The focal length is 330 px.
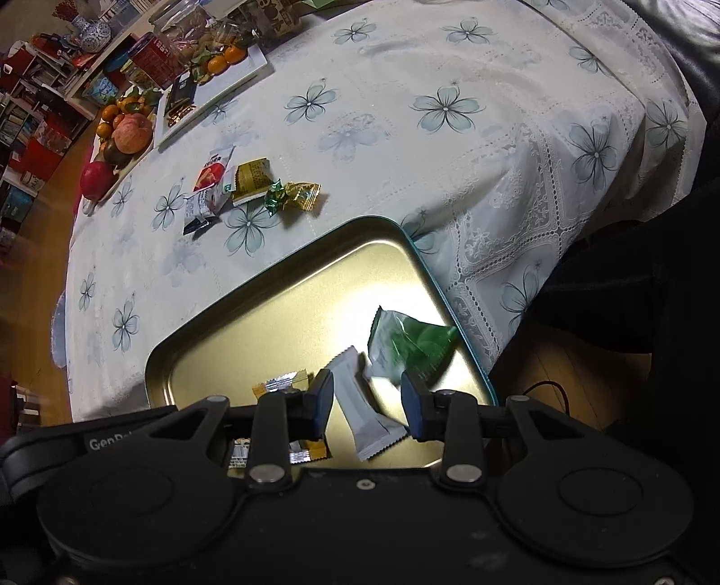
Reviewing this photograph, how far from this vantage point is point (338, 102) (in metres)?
0.371

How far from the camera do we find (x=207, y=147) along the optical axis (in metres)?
0.431

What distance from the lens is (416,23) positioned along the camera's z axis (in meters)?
0.386

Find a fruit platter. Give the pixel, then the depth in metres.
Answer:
[121, 134], 0.447 metres

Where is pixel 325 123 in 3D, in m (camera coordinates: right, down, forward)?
(-0.052, -0.206, 0.366)

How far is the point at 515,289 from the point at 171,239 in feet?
1.400

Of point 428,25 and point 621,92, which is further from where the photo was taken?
point 428,25

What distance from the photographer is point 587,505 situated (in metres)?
0.040

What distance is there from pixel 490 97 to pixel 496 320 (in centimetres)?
24.2

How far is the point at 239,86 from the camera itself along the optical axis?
461 mm

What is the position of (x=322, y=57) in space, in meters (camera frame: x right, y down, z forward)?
(-0.069, -0.361, 0.416)

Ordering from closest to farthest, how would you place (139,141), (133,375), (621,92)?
1. (621,92)
2. (133,375)
3. (139,141)

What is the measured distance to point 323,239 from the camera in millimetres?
281

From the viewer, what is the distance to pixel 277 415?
0.259 feet

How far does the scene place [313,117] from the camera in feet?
1.229

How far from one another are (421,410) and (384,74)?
416mm

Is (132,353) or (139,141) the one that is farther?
(139,141)

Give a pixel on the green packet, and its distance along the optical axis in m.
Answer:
(405,344), 0.239 m

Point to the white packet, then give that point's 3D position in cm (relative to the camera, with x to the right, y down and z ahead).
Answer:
(367, 418), at (-0.1, 9.1, 23.5)

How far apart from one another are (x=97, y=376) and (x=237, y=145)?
1.355ft
